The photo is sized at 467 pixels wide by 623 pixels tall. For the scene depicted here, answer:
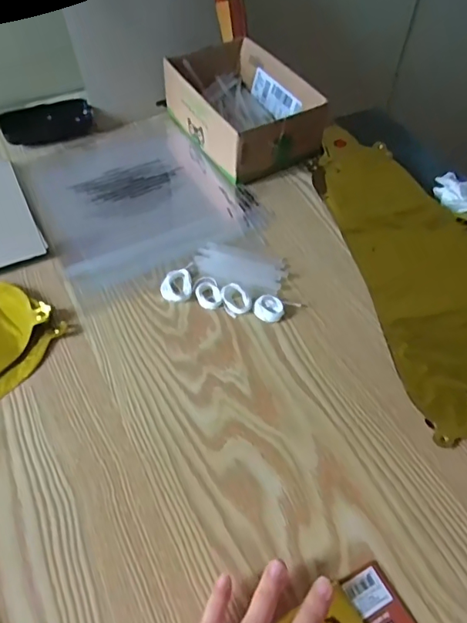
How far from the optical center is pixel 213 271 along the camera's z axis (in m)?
0.500

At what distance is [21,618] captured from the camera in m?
0.318

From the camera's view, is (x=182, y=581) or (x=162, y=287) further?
(x=162, y=287)

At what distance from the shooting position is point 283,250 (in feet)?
1.701

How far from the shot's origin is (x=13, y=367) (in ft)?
1.411

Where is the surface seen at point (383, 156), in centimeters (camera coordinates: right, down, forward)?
(18.4, -19.1, 61.0)

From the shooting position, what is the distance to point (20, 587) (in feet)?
1.081

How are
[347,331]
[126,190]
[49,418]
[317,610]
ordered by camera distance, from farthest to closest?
1. [126,190]
2. [347,331]
3. [49,418]
4. [317,610]

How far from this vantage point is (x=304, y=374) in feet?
1.415

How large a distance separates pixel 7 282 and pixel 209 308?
0.652ft

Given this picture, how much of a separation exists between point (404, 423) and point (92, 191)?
1.371 feet

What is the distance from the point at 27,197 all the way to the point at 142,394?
0.959 feet

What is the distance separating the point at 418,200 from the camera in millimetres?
559

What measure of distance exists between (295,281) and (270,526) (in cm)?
23.5

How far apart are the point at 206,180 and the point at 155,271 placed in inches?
6.18

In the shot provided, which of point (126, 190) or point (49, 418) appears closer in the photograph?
point (49, 418)

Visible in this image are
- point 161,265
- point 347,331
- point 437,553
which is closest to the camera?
point 437,553

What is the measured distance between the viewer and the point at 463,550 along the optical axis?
0.347 m

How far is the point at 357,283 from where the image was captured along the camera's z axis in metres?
0.495

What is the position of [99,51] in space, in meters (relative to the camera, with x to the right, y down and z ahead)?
(-0.172, -0.332, 0.634)

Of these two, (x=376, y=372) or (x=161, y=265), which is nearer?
(x=376, y=372)

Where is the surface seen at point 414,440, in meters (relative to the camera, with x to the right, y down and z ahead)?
(0.145, 0.103, 0.396)

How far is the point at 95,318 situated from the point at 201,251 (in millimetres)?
130
